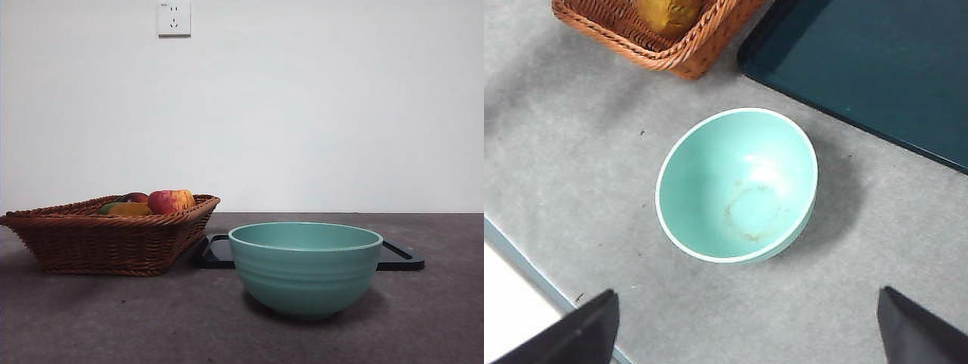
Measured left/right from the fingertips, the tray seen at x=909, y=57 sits 5 inches to the right.
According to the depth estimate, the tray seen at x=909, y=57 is 16 inches from the camera.
